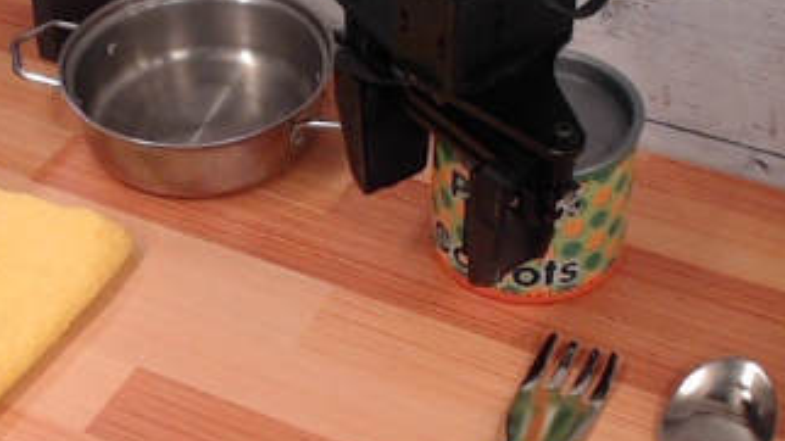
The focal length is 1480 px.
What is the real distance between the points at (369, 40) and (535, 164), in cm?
7.3
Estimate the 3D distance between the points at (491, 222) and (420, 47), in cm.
5.3
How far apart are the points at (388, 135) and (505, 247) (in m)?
0.066
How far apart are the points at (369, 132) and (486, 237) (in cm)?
5.9
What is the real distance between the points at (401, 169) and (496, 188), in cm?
7.9
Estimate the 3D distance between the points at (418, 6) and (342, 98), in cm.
6.1
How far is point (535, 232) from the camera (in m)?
0.445
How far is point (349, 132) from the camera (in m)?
0.465
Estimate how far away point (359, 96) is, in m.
0.448
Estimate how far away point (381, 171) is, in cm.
47.7
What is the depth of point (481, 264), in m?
0.438
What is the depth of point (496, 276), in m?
0.438
